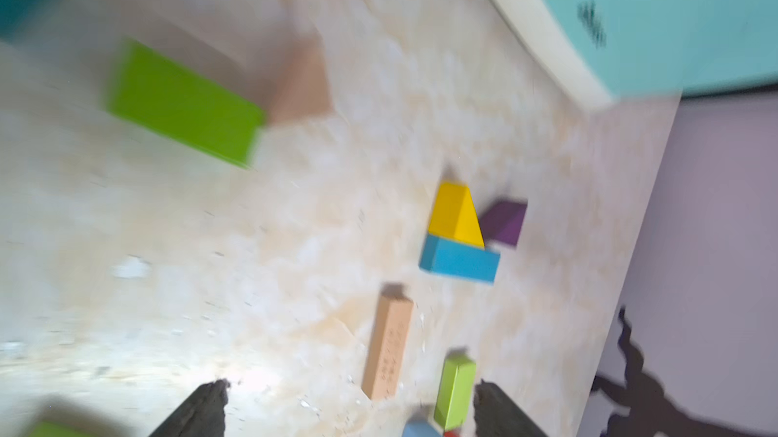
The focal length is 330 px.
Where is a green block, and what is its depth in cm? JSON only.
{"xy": [162, 95], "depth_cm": 13.6}
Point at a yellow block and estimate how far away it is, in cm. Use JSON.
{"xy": [454, 223], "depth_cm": 25.5}
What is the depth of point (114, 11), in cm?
14.7
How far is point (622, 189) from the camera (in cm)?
47.7
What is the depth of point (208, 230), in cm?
18.3
